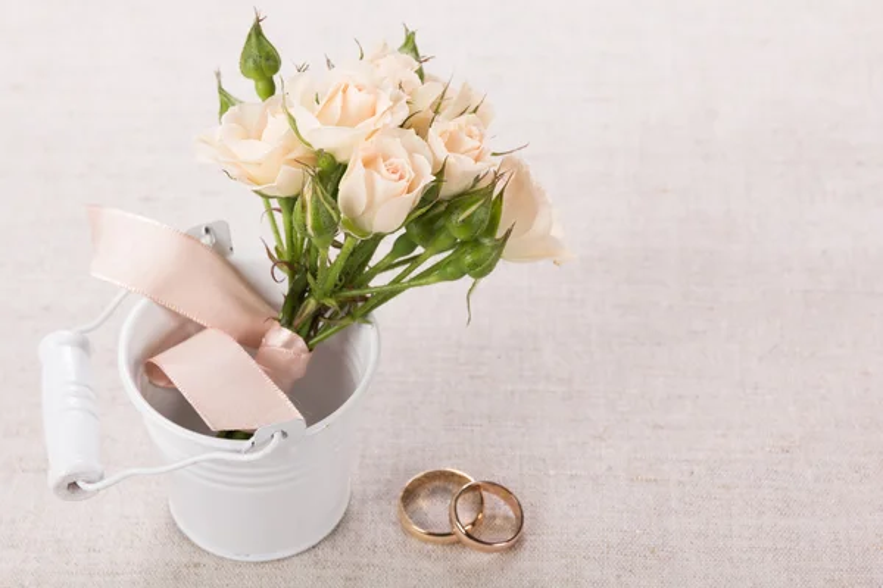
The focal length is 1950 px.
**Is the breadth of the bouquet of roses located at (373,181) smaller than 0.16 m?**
Yep.

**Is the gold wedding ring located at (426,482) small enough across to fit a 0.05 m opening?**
Yep.

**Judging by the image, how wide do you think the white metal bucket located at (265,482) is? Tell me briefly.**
Just about 0.076 m.

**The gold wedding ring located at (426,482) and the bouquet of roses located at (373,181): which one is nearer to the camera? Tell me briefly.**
The bouquet of roses, by the look of it.

